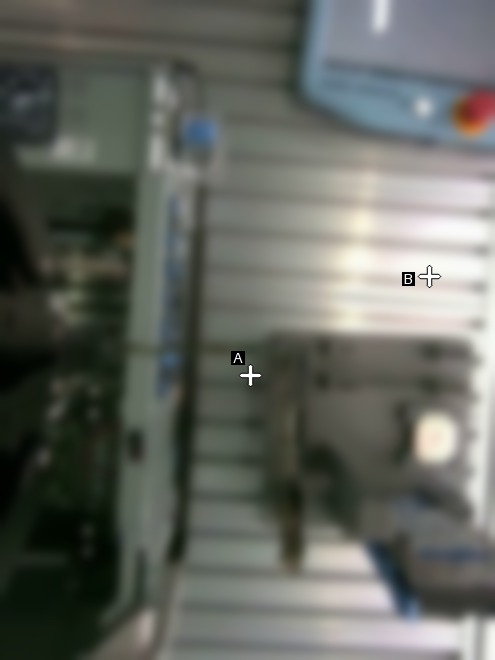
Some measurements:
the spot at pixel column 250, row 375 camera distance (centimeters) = 42
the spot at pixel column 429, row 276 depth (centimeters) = 43
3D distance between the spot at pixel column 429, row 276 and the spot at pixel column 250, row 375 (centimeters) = 22
